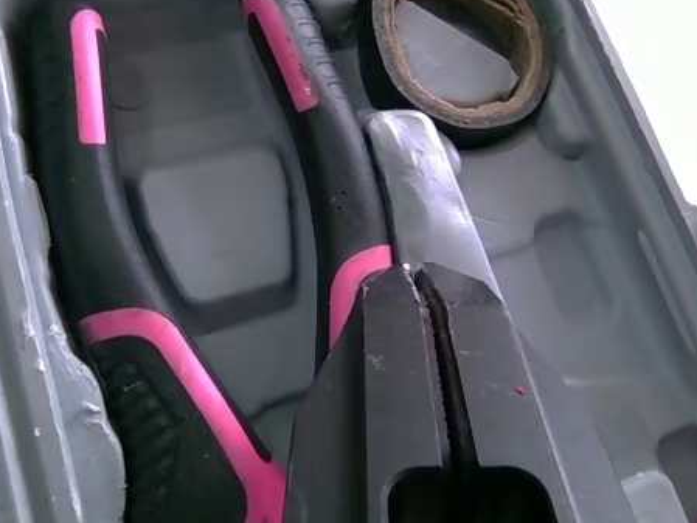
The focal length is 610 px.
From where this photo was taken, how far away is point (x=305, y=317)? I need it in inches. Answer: Somewhere near 4.5 in.
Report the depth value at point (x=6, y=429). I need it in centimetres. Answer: It's about 9.0 cm away.
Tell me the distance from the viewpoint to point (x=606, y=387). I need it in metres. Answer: About 0.118 m.
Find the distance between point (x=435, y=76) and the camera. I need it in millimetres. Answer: 125 mm from the camera.
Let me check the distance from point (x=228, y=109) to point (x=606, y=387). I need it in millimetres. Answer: About 91 mm.
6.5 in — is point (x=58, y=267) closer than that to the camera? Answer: Yes.
